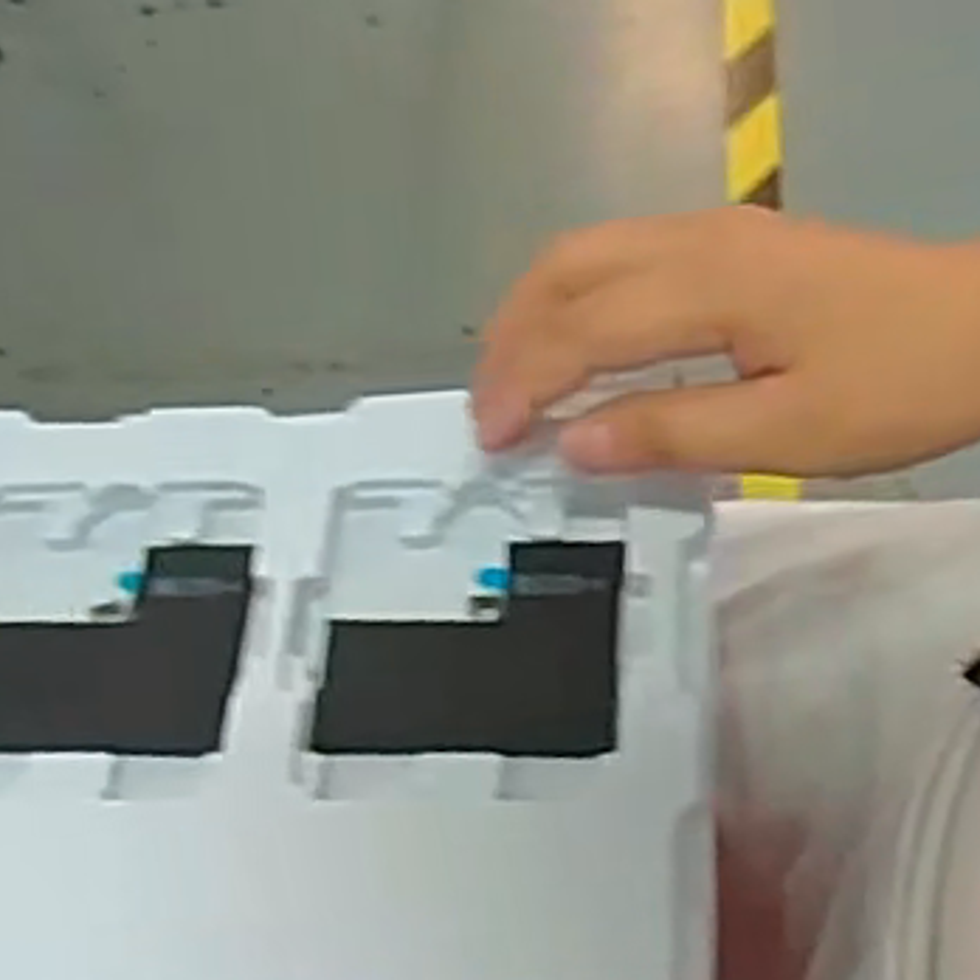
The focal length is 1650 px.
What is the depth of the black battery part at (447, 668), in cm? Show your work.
Endpoints: (327, 649), (617, 649)
Actual span ~ 7.6 cm
Span in the image = 617 - 327 = 290 px
Depth = focal length * actual span / span in the image = 1650 * 7.6 / 290 = 43.2 cm
